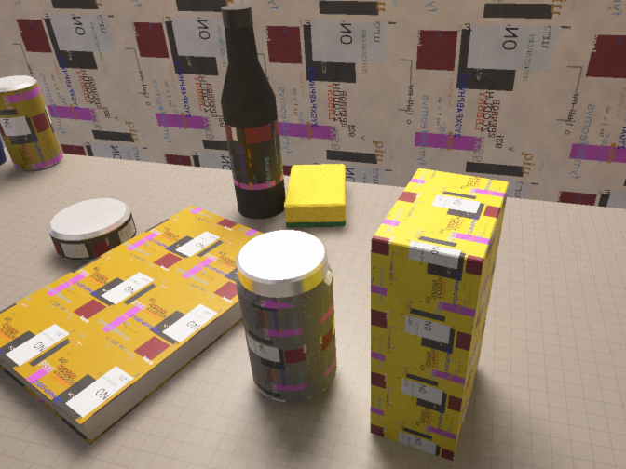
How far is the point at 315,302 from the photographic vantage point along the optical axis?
0.34 meters

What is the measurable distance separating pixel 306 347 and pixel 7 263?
0.39m

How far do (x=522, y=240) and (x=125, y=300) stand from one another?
40.8 cm

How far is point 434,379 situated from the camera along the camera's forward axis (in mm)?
306

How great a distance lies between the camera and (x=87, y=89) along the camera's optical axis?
116.4 cm

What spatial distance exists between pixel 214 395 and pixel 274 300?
0.387 feet

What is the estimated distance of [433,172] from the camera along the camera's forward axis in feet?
1.09

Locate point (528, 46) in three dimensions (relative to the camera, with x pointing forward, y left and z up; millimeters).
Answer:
(836, -361, 314)

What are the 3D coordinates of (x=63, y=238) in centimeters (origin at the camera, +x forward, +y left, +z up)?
(54.8, 25.8, -0.4)

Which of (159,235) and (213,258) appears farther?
(159,235)

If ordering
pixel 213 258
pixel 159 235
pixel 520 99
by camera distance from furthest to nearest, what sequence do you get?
pixel 520 99 > pixel 159 235 > pixel 213 258

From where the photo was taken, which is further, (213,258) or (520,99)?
(520,99)

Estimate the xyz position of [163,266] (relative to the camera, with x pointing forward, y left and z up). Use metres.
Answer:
(0.510, 0.145, -0.031)

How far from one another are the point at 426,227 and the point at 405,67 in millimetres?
716

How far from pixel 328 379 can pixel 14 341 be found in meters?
0.26

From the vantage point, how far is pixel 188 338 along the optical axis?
42.4cm

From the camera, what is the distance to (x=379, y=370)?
1.063 feet

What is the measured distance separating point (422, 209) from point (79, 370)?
11.43 inches

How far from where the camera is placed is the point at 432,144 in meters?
0.98

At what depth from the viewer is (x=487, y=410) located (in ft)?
1.22

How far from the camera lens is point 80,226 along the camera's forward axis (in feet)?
1.84

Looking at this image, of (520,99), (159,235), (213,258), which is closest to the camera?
(213,258)
